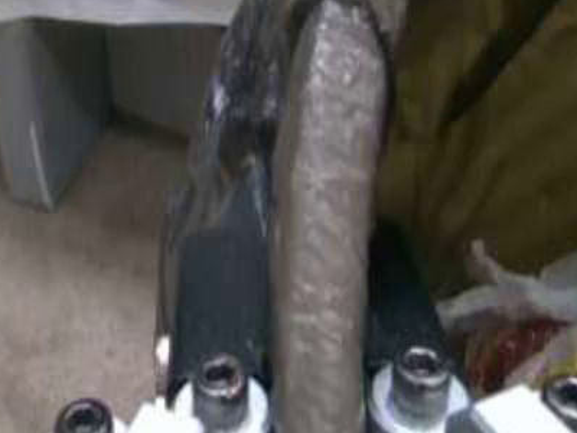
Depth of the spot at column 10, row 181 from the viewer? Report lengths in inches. ~27.7 inches
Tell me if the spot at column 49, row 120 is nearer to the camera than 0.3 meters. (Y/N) N
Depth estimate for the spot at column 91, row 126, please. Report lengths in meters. ~0.753 meters
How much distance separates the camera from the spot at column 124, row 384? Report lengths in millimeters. ~592 millimeters
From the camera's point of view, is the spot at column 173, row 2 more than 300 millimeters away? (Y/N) Y
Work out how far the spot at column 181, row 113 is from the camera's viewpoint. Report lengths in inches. ~30.6 inches
